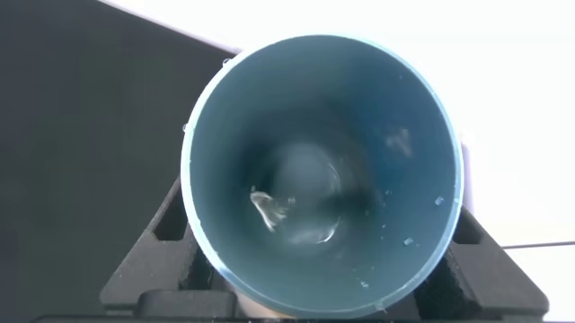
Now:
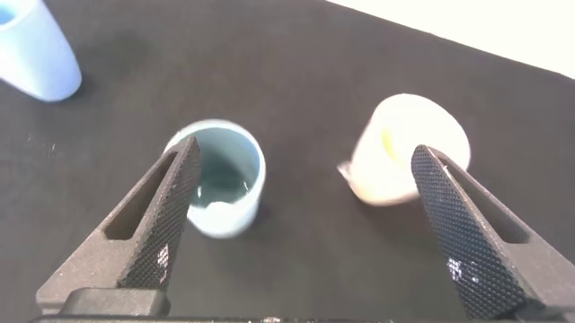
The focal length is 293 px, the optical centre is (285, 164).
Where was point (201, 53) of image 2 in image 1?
[48, 127]
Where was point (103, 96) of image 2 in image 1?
out of view
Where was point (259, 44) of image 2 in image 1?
[130, 110]
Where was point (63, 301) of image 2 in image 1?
on the gripper
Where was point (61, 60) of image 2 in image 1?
out of view
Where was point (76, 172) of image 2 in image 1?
out of view
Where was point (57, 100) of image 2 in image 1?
out of view
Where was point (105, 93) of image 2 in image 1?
out of view
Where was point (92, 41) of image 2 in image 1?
out of view
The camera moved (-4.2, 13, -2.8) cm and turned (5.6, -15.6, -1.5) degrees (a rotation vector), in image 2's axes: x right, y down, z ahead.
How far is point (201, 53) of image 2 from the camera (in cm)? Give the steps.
Match in image 1: (48, 127)
Lens distortion: small
Without the rotation = (48, 127) rotated by (-5.6, 15.6, 1.5) degrees = (160, 155)
Disparity in y = 155 - 53 = 102 px
Pixels from centre = 155 - 164 = -9 px
Depth = (focal length × move down - pixels from centre × move ahead) / disparity = (293 × 13 - (-9) × (-2.8)) / 102 = (3809 - 25.2) / 102 = 3783.8 / 102 = 37.1 cm
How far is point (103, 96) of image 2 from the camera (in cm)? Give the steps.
Match in image 1: out of view, so can't triangulate
Estimated depth ≈ 32.8 cm
